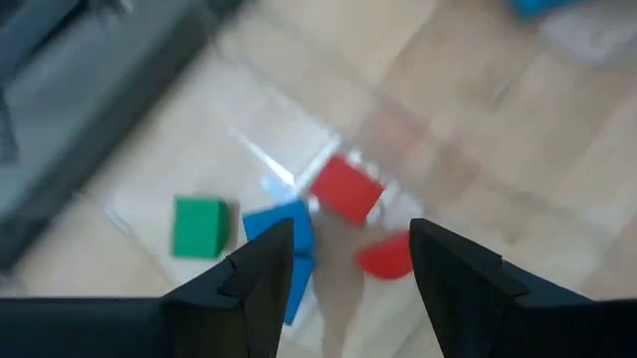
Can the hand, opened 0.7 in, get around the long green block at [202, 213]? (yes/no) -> No
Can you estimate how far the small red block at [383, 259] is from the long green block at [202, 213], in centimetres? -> Around 11.0 cm
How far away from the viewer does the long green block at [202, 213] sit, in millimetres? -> Around 194 mm
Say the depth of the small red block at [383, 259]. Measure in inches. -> Around 7.1 in
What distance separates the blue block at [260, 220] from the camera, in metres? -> Around 0.191 m
